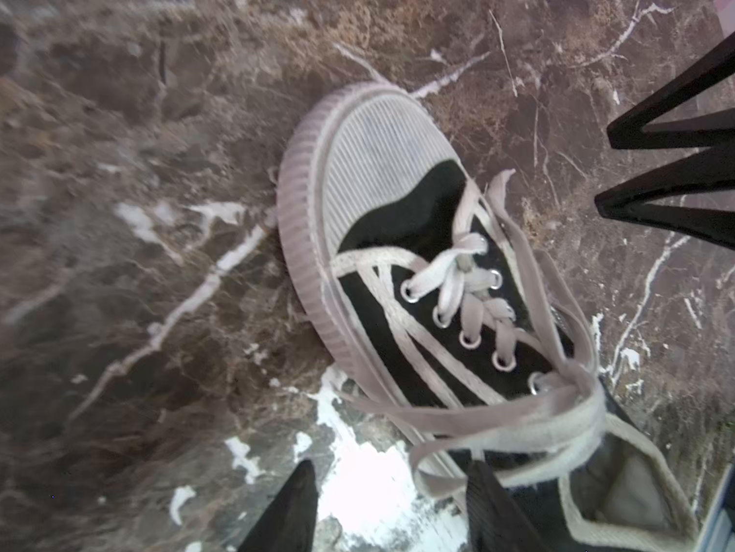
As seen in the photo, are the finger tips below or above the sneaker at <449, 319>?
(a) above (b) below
b
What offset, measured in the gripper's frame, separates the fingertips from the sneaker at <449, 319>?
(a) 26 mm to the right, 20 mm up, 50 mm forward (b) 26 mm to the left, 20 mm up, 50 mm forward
a
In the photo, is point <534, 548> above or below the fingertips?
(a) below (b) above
a
